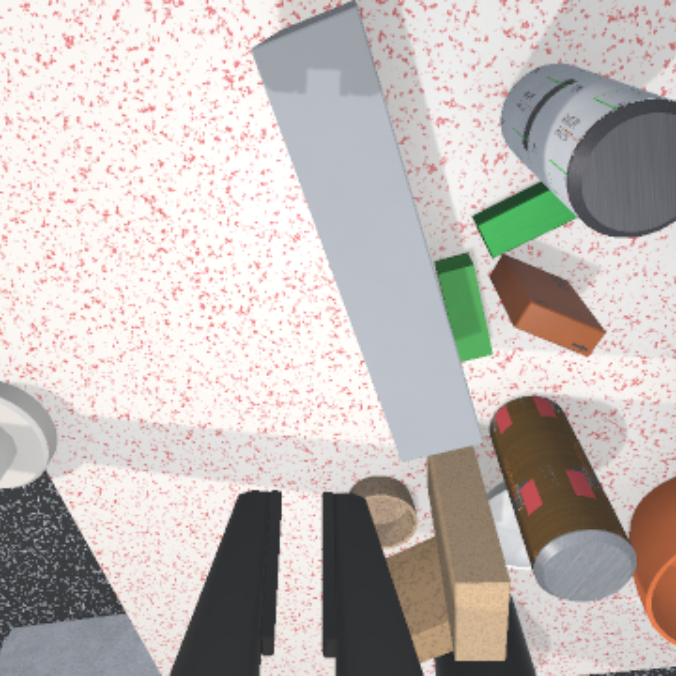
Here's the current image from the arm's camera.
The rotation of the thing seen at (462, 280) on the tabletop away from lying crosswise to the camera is 73 degrees.
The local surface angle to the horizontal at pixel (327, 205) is 0 degrees.
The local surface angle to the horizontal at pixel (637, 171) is 0 degrees.
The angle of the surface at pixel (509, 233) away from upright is 90 degrees.
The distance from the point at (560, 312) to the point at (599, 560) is 13.2 cm.
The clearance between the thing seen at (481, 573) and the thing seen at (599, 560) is 1.6 cm.
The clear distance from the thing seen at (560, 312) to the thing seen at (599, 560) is 6.9 cm.
